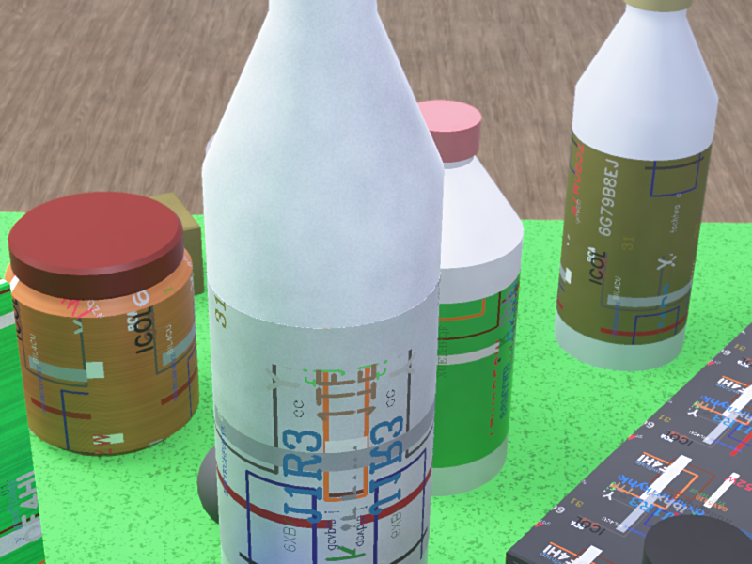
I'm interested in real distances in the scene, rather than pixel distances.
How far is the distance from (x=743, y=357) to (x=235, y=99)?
0.268 meters

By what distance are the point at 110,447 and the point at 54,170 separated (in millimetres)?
2132

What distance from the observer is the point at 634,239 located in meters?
0.664

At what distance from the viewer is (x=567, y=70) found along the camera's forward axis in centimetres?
314.4

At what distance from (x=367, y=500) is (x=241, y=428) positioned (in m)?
0.048

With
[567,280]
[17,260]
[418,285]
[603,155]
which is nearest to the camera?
[418,285]

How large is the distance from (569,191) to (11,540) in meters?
0.317

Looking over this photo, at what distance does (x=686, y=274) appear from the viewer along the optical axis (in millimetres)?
686

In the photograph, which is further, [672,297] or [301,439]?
[672,297]

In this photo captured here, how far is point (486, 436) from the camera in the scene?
61.0cm

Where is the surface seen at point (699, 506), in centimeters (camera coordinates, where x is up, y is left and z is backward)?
(-8.0, -11.5, -52.2)

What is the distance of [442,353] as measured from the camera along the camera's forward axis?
0.580 m

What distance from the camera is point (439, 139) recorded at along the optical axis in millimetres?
555

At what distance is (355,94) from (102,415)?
0.247 meters

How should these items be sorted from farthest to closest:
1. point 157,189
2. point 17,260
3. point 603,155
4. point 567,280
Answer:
point 157,189 → point 567,280 → point 603,155 → point 17,260

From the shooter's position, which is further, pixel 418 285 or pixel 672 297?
pixel 672 297

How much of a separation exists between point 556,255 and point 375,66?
38.5cm

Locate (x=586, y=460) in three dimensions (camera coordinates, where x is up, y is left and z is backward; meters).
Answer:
(-0.078, -0.092, -0.639)

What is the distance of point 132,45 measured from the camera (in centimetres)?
323.5

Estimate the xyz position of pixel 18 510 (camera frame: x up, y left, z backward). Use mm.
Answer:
(-75, 117, -479)

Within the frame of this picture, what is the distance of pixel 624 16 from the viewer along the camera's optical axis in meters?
0.644

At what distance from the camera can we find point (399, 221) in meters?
0.437

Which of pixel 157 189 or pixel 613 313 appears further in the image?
pixel 157 189
